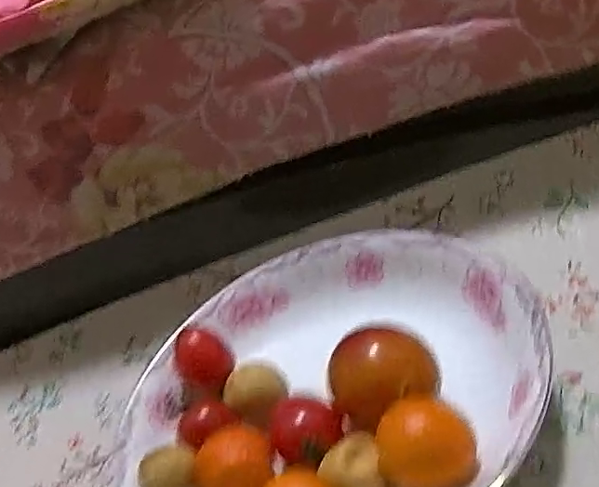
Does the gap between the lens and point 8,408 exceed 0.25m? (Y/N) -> Y
